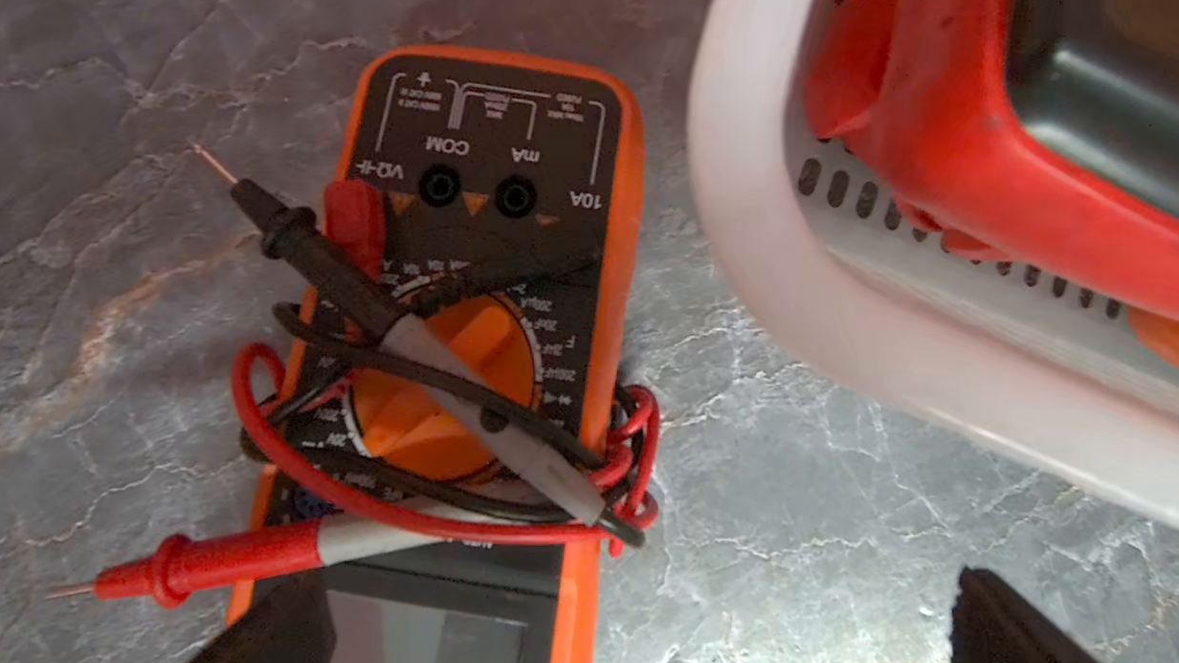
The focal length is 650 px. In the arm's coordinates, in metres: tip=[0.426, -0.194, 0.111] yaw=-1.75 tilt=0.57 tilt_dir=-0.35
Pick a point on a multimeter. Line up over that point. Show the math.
Multimeter: at (1136, 60)
Going straight down, the gripper lands at: (614, 516)
Offset right in the image ~ 0.061 m
Offset up in the image ~ 0.070 m
Image right, in the arm's axes = (cos(yaw), sin(yaw)) = (cos(-1.75), sin(-1.75)) = (-0.178, -0.984)
Image up, in the arm's axes = (-sin(yaw), cos(yaw)) = (0.984, -0.178)
Move = offset right * image right + offset up * image up = 0.061 * (-0.178, -0.984) + 0.070 * (0.984, -0.178) = (0.058, -0.072) m
Target = tip + move = (0.426, -0.194) + (0.058, -0.072) = (0.484, -0.266) m
Distance to move = sqrt(0.058**2 + (-0.072)**2) = 0.092 m
Lined up before moving (within 0.02 m)? 0.092 >= 0.02, so no
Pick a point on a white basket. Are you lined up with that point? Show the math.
White basket: at (1002, 355)
Going straight down, the gripper lands at: (614, 516)
Offset right in the image ~ 0.053 m
Offset up in the image ~ 0.035 m
Image right, in the arm's axes = (cos(yaw), sin(yaw)) = (cos(-1.75), sin(-1.75)) = (-0.178, -0.984)
Image up, in the arm's axes = (-sin(yaw), cos(yaw)) = (0.984, -0.178)
Move = offset right * image right + offset up * image up = 0.053 * (-0.178, -0.984) + 0.035 * (0.984, -0.178) = (0.025, -0.058) m
Target = tip + move = (0.426, -0.194) + (0.025, -0.058) = (0.451, -0.252) m
Distance to move = sqrt(0.025**2 + (-0.058)**2) = 0.063 m
Lined up (within 0.02 m)? 0.063 >= 0.02, so no
